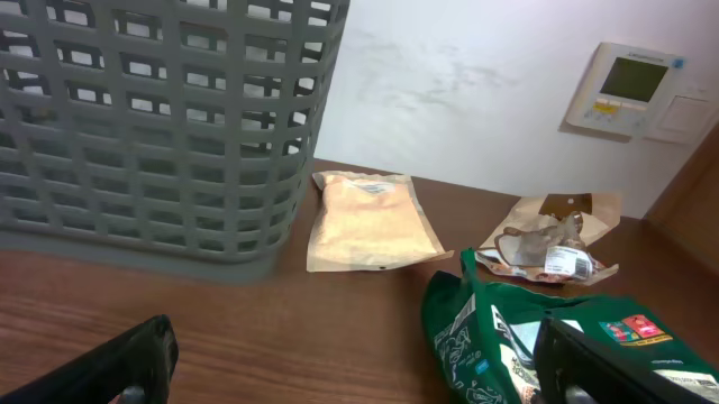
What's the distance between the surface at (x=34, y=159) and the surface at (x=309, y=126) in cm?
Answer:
19.4 centimetres
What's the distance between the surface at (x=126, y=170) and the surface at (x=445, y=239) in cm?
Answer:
35.8 centimetres
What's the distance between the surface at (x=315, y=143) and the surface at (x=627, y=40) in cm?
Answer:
49.7 centimetres
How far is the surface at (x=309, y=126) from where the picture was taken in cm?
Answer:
26.9 centimetres
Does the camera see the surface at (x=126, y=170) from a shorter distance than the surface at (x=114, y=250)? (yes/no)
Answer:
Yes
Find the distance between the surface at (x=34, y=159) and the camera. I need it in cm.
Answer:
25.3 centimetres
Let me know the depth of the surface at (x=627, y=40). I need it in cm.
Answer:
51.5 centimetres
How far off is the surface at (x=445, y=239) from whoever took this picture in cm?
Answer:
47.1 centimetres
